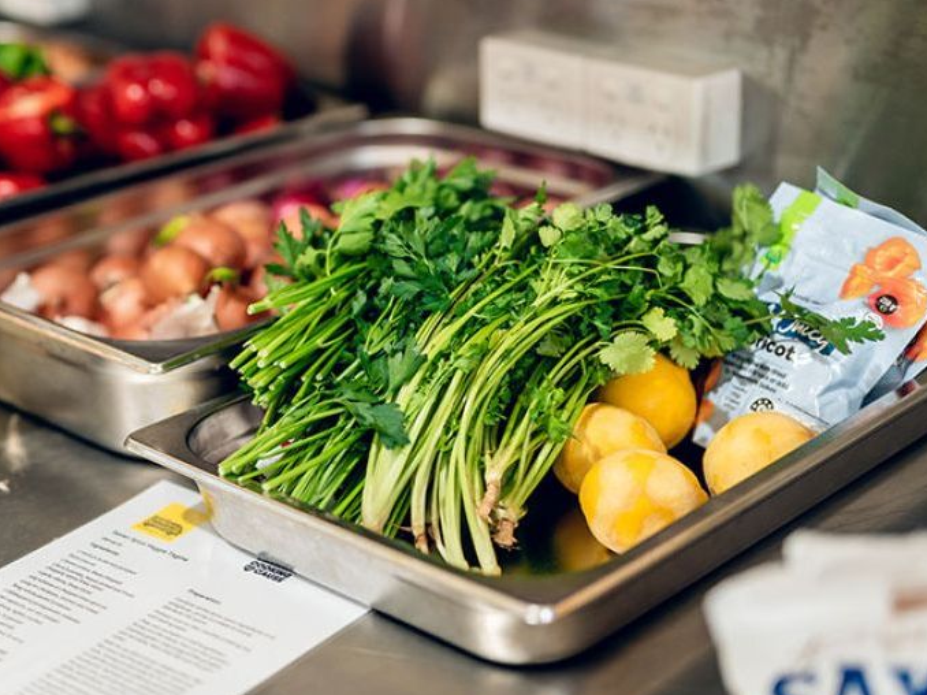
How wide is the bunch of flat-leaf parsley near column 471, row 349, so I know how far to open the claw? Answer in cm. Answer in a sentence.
The real-world width of the bunch of flat-leaf parsley near column 471, row 349 is close to 20.6 centimetres.
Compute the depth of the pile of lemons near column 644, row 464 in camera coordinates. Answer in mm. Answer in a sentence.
The pile of lemons near column 644, row 464 appears at a camera distance of 1127 millimetres.
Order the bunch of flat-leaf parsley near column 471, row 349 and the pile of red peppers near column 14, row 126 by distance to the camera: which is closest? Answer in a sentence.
Between the bunch of flat-leaf parsley near column 471, row 349 and the pile of red peppers near column 14, row 126, the one more in the foreground is the bunch of flat-leaf parsley.
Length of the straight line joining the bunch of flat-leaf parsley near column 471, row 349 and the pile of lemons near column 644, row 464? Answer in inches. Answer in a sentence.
Taking depth into account, the bunch of flat-leaf parsley near column 471, row 349 and the pile of lemons near column 644, row 464 are 4.3 inches apart.
